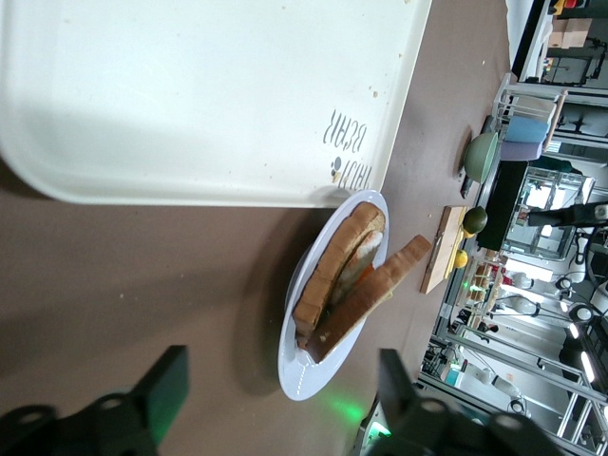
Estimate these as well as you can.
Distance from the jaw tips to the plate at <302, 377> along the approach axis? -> approx. 188 mm
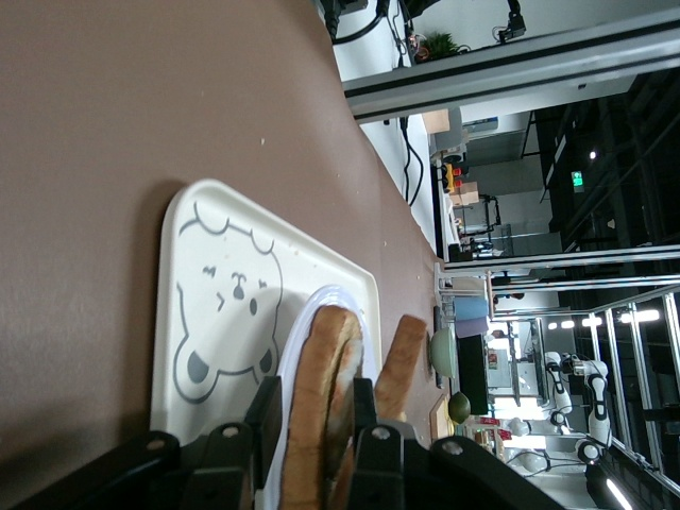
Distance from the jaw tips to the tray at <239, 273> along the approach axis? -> approx. 89 mm
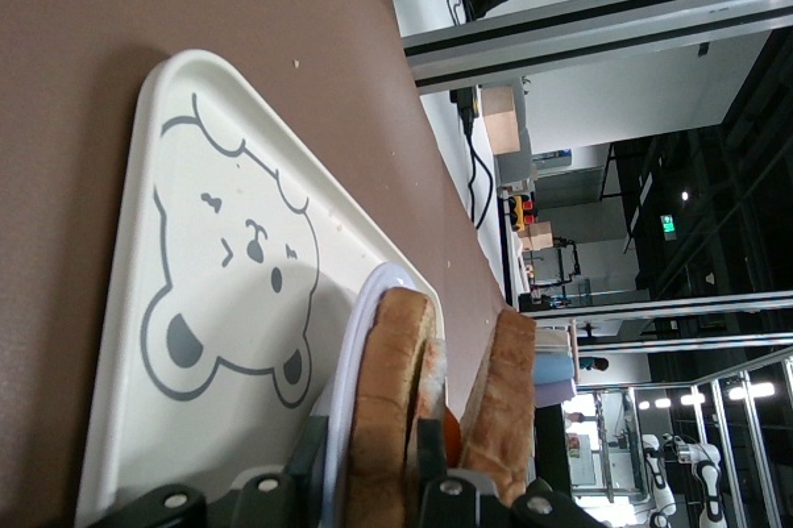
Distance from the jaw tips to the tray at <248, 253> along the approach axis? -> approx. 38 mm
